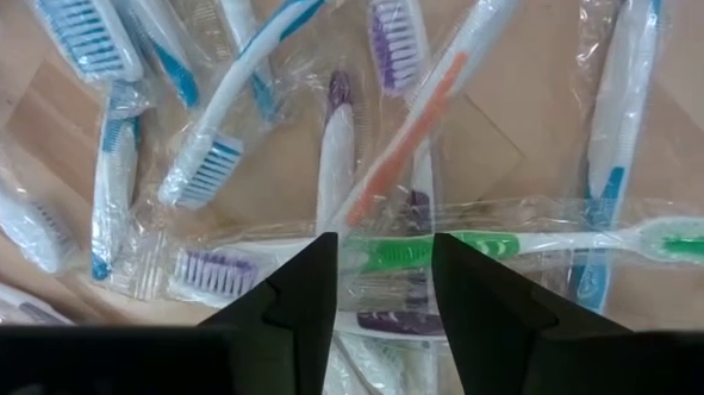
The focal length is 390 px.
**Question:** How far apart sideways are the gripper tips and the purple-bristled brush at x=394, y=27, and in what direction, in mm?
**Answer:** 3 mm right

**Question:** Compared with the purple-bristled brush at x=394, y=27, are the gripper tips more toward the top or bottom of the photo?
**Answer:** bottom

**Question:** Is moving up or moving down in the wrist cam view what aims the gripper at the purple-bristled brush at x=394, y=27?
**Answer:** up

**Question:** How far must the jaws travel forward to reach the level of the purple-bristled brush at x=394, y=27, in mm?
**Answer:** 28 mm

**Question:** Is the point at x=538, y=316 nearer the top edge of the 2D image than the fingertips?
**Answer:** no

